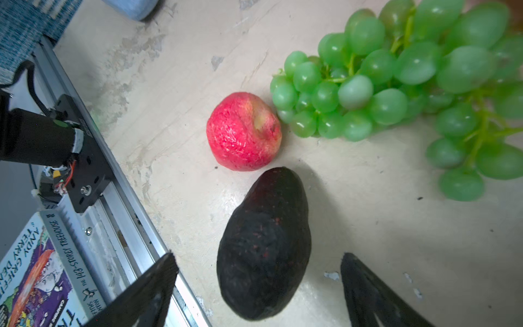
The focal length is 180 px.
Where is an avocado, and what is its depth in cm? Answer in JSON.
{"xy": [264, 250], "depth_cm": 9.8}
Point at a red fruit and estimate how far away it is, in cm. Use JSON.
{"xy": [244, 130], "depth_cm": 12.2}
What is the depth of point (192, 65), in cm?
22.3
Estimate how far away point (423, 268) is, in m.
0.12
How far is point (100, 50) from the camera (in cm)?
30.4
